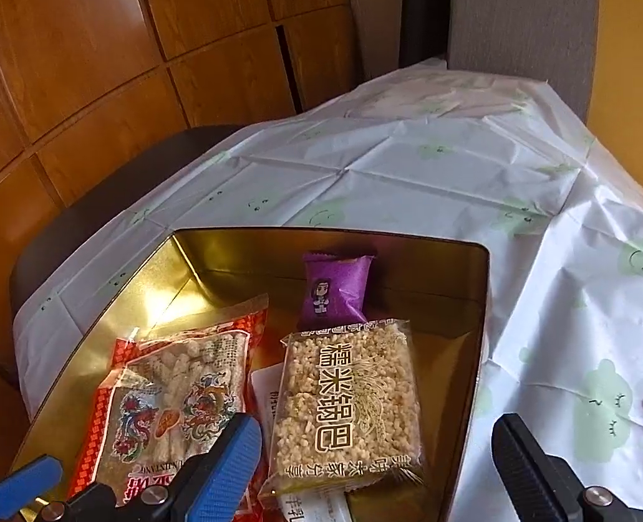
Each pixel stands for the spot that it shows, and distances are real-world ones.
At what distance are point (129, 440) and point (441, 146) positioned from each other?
0.444 m

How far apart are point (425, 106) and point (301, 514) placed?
1.992 feet

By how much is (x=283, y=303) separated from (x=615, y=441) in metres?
0.258

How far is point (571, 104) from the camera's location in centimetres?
68.0

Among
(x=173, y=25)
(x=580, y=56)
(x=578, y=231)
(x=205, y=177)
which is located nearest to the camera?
(x=578, y=231)

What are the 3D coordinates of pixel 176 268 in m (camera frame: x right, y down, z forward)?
(-0.137, 0.004, 0.346)

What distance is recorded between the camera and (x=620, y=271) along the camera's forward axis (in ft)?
0.782

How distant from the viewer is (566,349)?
0.207m

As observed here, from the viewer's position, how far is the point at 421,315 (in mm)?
260

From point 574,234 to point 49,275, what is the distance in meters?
0.685

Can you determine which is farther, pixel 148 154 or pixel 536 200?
pixel 148 154

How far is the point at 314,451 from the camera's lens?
0.543 ft

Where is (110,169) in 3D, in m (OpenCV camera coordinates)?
(-0.512, -0.233, 0.812)

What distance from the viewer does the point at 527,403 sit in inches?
7.58

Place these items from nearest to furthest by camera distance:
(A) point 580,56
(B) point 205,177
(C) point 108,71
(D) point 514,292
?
(D) point 514,292
(B) point 205,177
(A) point 580,56
(C) point 108,71

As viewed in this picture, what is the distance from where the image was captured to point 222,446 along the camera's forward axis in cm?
9.1

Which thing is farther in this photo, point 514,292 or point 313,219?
point 313,219

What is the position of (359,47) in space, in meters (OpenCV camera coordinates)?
(0.117, -0.827, 1.308)

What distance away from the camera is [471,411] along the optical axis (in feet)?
0.477

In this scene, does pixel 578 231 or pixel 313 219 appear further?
pixel 313 219

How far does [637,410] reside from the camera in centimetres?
16.0

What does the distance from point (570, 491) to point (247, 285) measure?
29.9 centimetres

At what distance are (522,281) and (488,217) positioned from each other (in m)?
0.092
